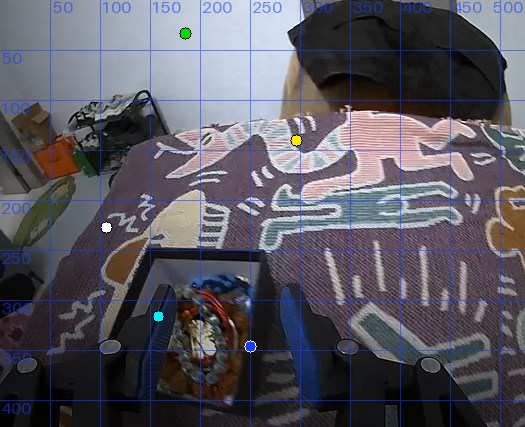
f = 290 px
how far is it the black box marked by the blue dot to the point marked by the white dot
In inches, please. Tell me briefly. Looks like 11.0 inches.
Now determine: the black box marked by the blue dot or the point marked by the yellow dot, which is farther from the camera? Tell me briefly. The farther one is the point marked by the yellow dot.
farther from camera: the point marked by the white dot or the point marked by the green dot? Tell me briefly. My answer is the point marked by the green dot.
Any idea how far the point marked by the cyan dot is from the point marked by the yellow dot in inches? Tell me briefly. approx 13.6 inches
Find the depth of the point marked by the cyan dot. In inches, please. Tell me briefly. Maybe 3.8 inches.
